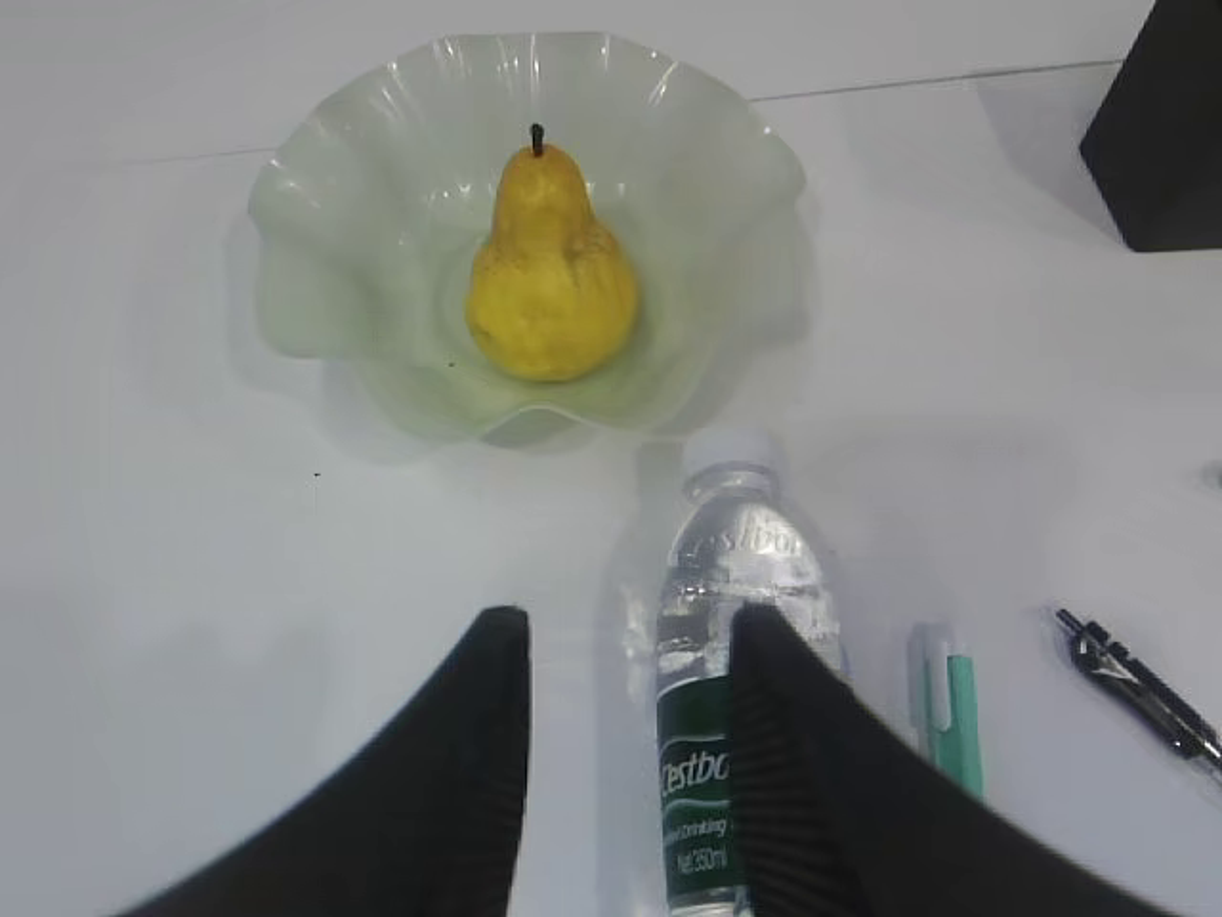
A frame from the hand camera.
(1) Would a ruler show the pear as wider than 30 millimetres? Write 1 for yes and 0 for no.
Solution: 1
(2) Which is nearer to us in this shot, the teal pen-shaped stick or the wavy plate?
Solution: The teal pen-shaped stick
